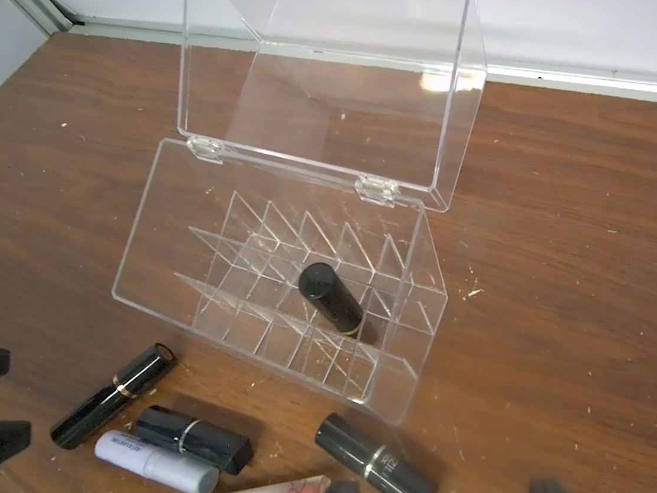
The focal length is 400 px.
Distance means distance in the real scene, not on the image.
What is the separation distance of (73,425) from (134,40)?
0.48 meters

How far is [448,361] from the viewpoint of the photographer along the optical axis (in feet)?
0.82

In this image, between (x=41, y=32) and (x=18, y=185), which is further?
(x=41, y=32)

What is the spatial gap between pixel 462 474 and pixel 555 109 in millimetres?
291

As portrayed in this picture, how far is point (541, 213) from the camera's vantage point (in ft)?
0.91

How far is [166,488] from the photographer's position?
283 millimetres

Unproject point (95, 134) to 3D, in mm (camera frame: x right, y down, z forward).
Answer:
(-250, -115, 533)

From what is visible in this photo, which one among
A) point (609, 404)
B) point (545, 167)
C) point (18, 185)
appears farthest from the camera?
point (18, 185)

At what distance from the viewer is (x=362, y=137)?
1.245 ft

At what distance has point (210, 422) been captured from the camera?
0.967 ft

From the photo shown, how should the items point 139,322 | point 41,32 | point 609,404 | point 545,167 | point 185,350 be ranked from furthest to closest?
point 41,32
point 139,322
point 185,350
point 545,167
point 609,404

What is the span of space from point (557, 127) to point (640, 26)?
9.4 cm

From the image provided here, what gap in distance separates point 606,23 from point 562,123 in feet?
0.26

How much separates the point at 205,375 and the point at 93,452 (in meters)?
0.09

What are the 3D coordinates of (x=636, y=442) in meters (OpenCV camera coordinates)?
(0.173, 0.104, 0.186)

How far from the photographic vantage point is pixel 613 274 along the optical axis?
236mm

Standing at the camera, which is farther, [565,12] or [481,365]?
[565,12]

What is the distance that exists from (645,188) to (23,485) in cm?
49.0

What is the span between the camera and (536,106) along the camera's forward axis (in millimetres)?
331

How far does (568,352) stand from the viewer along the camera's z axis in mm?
223

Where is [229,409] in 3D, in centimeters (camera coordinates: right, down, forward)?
(-6.4, 10.6, 29.4)

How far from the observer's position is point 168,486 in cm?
28.4
